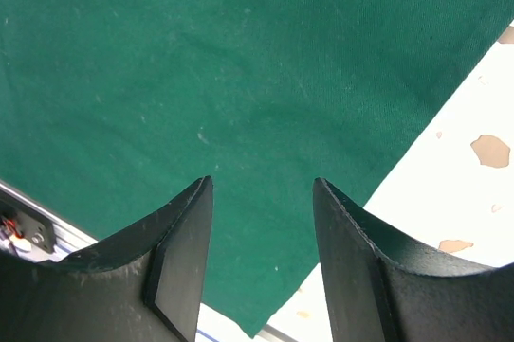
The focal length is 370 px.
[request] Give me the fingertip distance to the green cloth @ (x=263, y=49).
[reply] Approximately 8.2 centimetres.
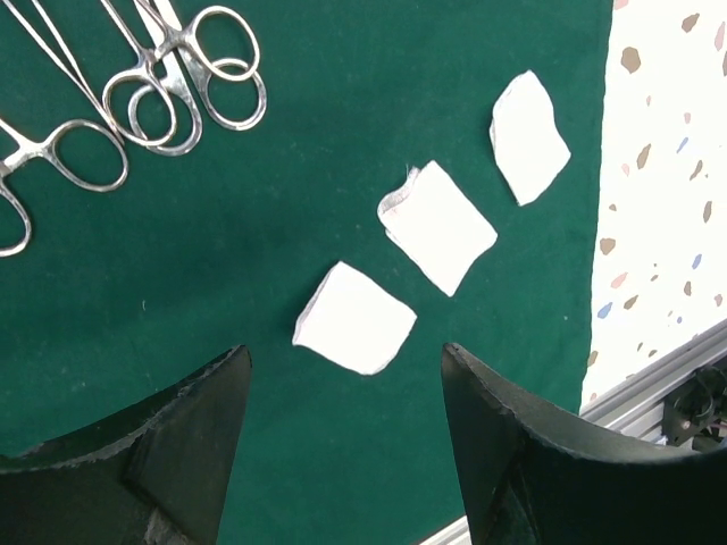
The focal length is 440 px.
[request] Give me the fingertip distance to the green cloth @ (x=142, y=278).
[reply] Approximately 10.3 centimetres.
